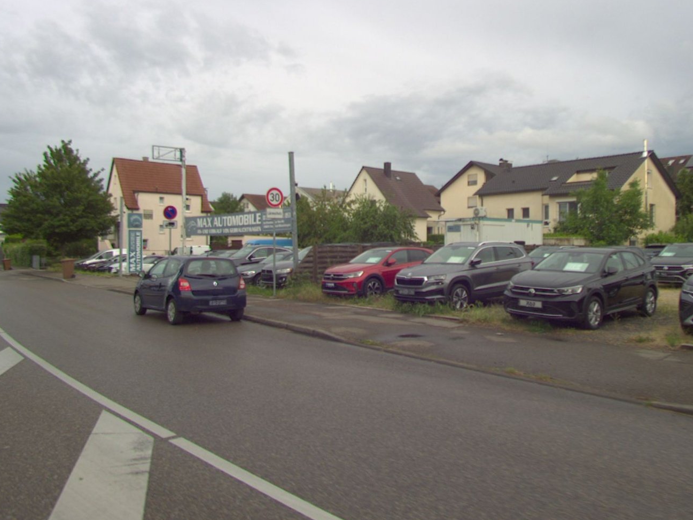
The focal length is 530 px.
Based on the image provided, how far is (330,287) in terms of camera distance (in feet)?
49.2

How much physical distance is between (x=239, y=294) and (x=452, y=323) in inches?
186

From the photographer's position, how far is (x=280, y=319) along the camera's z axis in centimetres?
1152

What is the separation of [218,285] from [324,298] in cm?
392

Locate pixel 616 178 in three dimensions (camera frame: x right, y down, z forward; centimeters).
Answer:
(1974, -579, 3783)

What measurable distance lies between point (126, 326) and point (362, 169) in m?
45.1

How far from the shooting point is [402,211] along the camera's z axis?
4570 centimetres

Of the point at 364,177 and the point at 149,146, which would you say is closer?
the point at 149,146

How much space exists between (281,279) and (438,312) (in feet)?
24.6

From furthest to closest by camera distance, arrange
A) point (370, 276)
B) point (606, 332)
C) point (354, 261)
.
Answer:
point (354, 261)
point (370, 276)
point (606, 332)

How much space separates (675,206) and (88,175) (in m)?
47.7

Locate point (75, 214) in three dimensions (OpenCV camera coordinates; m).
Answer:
(-18.84, -3.13, 37.95)

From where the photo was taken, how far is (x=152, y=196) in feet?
180

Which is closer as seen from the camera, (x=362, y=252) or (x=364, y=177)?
(x=362, y=252)

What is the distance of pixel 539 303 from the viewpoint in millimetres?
9741

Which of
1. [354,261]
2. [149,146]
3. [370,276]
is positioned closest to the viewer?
[370,276]

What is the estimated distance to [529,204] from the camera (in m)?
43.5

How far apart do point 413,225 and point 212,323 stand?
136ft

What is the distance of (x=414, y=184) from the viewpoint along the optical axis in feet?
189

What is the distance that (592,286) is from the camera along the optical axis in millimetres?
9614

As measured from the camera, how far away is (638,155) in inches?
1592

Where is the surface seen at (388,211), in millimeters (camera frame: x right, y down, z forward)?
(3411, -3823, 43148)

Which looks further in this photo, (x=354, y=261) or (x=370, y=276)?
(x=354, y=261)
